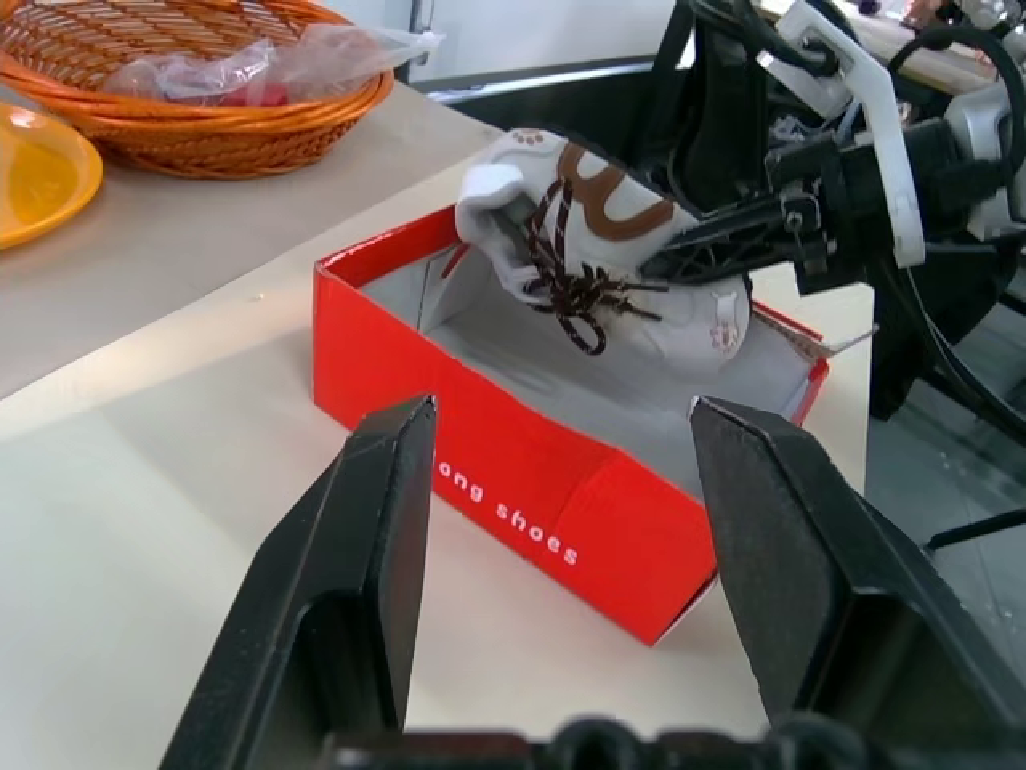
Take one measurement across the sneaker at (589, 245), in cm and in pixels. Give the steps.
Physical size ~ 14.6 cm
Opposite edges: (479, 159), (731, 357)
Apparent size = sqrt((731 - 479)**2 + (357 - 159)**2) = 320 px
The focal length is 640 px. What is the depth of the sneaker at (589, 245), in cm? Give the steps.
Depth = focal length * physical size / apparent size = 640 * 14.6 / 320 = 29.2 cm
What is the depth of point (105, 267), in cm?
33.9
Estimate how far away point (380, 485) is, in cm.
7.0
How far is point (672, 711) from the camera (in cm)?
21.6
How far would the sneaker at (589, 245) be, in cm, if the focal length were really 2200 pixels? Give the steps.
Depth = focal length * physical size / apparent size = 2200 * 14.6 / 320 = 100.4 cm
